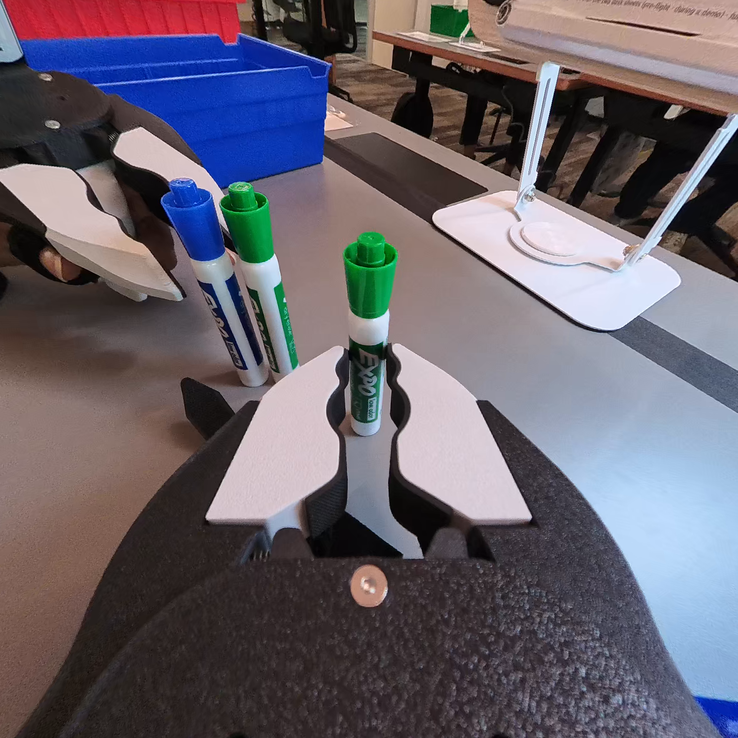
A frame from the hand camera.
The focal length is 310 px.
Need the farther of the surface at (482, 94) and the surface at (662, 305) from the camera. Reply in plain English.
The surface at (482, 94) is the farther one.
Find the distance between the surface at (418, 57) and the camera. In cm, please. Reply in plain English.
Looks like 171.5 cm.
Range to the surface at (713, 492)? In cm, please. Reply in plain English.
18.2 cm, roughly.
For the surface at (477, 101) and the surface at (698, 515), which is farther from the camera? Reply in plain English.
The farther one is the surface at (477, 101).
